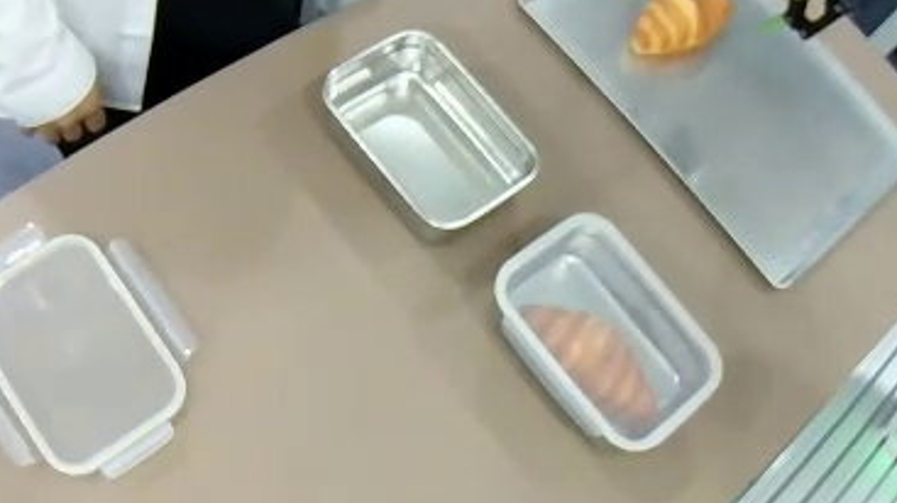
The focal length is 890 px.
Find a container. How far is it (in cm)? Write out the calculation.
Pixel: (436, 145)
Opposite edges: (363, 54), (490, 209)
Span in the image = √((490 − 363)² + (209 − 54)²) = 200 px
Actual span ≈ 18.3 cm
Depth = focal length × actual span / span in the image = 890 × 18.3 / 200 = 81.4 cm
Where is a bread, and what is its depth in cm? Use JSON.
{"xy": [680, 23], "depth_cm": 86.6}
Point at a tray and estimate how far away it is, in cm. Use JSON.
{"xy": [763, 123], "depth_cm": 90.0}
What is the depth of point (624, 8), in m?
0.911
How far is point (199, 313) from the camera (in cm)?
71.3
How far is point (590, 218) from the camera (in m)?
0.743
